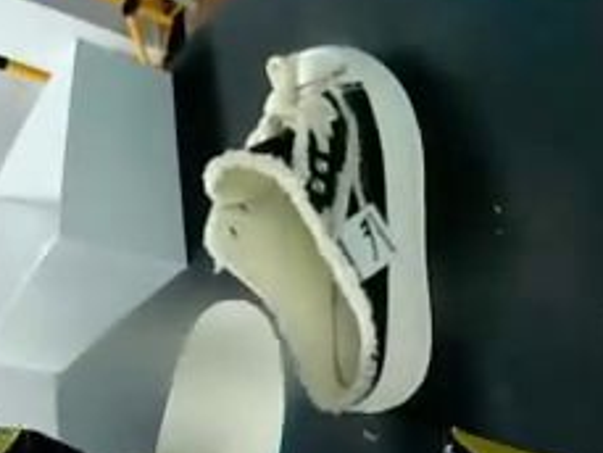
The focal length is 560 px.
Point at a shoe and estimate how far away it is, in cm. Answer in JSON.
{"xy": [317, 222], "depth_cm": 28.7}
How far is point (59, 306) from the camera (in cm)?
60.9
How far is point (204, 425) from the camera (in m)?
0.304
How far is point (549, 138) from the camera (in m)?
0.278
